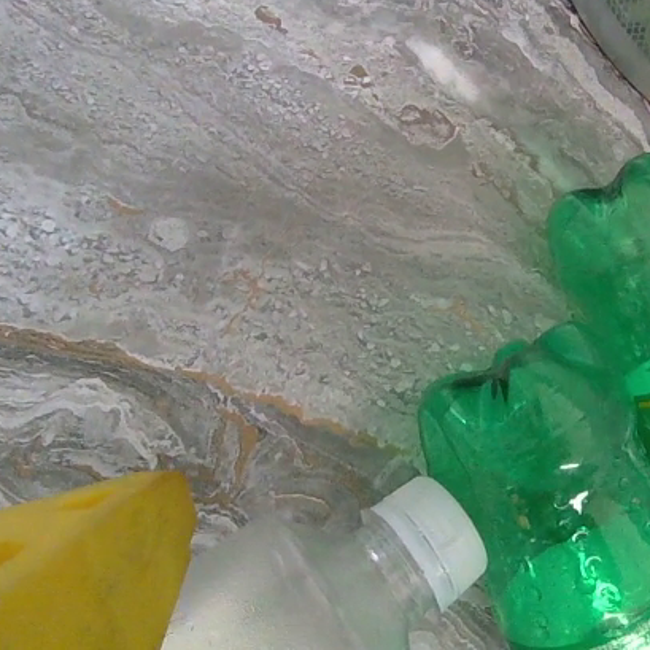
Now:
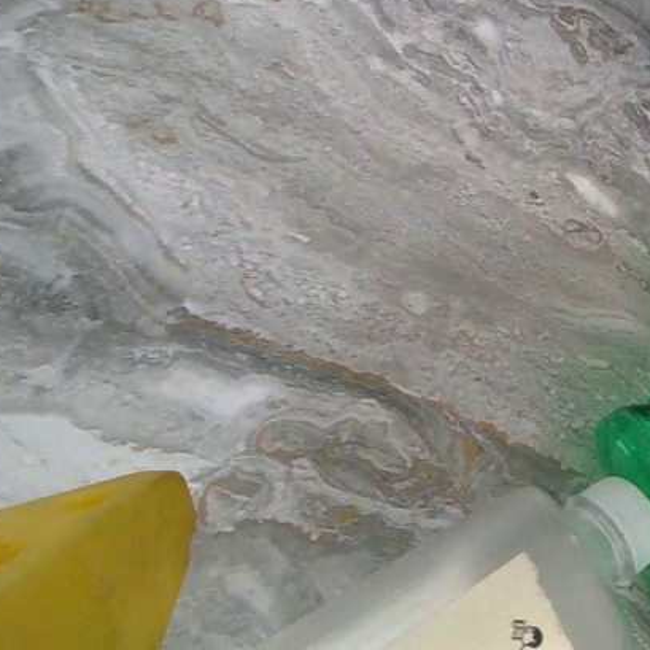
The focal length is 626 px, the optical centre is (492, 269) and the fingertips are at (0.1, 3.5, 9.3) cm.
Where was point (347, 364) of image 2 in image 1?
[54, 331]
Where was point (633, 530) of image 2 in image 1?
[438, 559]
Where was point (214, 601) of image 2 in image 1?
out of view
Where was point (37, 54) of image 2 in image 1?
out of view
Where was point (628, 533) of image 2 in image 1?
[430, 565]
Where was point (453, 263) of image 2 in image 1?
[231, 172]
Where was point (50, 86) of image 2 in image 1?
out of view
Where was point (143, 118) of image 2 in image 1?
out of view
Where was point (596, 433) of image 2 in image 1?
[422, 403]
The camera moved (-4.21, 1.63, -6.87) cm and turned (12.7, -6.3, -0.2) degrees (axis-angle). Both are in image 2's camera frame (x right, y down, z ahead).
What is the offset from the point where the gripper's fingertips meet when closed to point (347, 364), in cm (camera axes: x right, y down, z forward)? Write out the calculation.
Same point in image 1: (54, 331)
Lens distortion: small
Without the rotation = (54, 331) rotated by (-12.7, 6.3, 0.2) degrees = (132, 466)
Disparity in x = 132 - 347 = -215 px
Pixels from centre = 132 - 492 = -360 px
Depth = (focal length * move right - pixels from centre * move ahead) / disparity = (626 * (-4.21) - (-360) * (-6.87)) / (-215) = (-2635.46 - 2473.2) / (-215) = -5108.66 / (-215) = 23.8 cm
Right of the camera = (x - centre x) * depth / focal length = (347 - 492) * 23.8 / 626 = -5.5 cm
Down from the camera = (y - centre y) * depth / focal length = (364 - 269) * 23.8 / 626 = 3.6 cm
From the fingertips = (right, down, depth) - fingertips = (-5.5, 3.6, 23.8) - (0.1, 3.5, 9.3) = (-5.6, 0.1, 14.5) cm
Would the fingertips close on that exact spot? no
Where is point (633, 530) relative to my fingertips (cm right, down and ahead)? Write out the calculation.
Same point in image 1: (438, 559)
Lens distortion: small
Without the rotation = (438, 559) rotated by (-12.7, 6.3, 0.2) degrees = (503, 749)
Disparity in y = 749 - 530 = 219 px
Pixels from centre = 749 - 269 = 480 px
Depth = (focal length * move down - pixels from centre * move ahead) / disparity = (626 * 1.63 - 480 * (-6.87)) / 219 = (1020.38 - (-3297.6)) / 219 = 4317.98 / 219 = 19.7 cm
Right of the camera = (x - centre x) * depth / focal length = (633 - 492) * 19.7 / 626 = 4.4 cm
Down from the camera = (y - centre y) * depth / focal length = (530 - 269) * 19.7 / 626 = 8.2 cm
From the fingertips = (right, down, depth) - fingertips = (4.4, 8.2, 19.7) - (0.1, 3.5, 9.3) = (4.3, 4.7, 10.4) cm
Would the fingertips close on that exact spot? no
